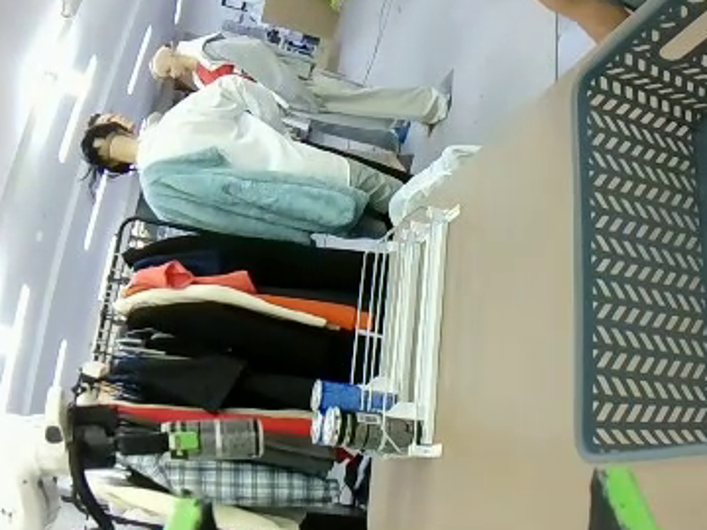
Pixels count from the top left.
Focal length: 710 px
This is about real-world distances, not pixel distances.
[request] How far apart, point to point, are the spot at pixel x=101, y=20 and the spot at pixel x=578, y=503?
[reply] ~444.2 centimeters
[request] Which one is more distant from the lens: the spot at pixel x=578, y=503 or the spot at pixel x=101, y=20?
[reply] The spot at pixel x=101, y=20
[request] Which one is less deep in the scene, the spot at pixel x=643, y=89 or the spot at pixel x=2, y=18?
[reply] The spot at pixel x=643, y=89
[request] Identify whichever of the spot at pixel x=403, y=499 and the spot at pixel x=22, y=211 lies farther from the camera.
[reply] The spot at pixel x=22, y=211
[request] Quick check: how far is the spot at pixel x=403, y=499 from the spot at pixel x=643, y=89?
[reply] ~83.5 centimeters
